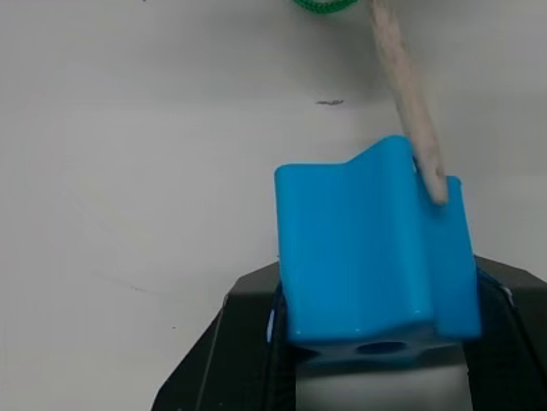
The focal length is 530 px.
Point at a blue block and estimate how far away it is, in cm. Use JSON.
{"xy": [377, 267], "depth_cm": 7.6}
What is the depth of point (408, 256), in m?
0.073
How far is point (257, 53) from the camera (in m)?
0.126
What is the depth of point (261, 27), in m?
0.129
